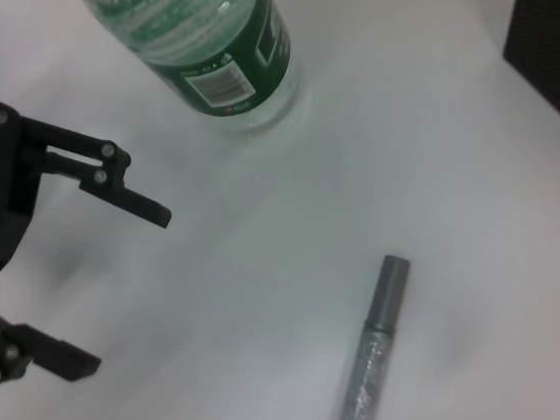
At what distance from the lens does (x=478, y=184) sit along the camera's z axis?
27.5 centimetres

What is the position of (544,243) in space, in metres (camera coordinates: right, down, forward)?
(0.112, 0.015, 0.262)

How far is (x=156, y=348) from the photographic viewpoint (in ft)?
0.96

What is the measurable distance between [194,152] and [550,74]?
0.17m

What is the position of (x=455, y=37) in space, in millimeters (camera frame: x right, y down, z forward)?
(83, -82, 293)

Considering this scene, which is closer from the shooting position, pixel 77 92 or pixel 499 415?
pixel 499 415

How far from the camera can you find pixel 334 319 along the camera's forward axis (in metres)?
0.28

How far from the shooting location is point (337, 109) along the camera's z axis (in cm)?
29.9

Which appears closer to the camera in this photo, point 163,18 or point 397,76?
point 163,18

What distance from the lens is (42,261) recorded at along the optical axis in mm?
319

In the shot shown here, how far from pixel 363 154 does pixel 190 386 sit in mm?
135

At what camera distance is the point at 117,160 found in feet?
0.73

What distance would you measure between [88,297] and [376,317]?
0.14 metres

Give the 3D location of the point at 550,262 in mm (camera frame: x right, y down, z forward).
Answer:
(114, 22, 260)

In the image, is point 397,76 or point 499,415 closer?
point 499,415

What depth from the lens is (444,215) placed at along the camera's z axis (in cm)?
27.5

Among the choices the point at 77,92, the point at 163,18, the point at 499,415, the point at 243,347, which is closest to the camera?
the point at 163,18

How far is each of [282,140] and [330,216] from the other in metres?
0.05

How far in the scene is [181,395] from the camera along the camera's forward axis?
0.936 ft

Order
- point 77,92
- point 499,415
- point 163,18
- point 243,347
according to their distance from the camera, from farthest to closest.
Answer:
point 77,92
point 243,347
point 499,415
point 163,18

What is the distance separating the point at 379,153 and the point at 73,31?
0.612 ft

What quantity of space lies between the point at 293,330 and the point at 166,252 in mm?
75

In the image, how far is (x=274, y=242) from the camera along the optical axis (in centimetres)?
29.1
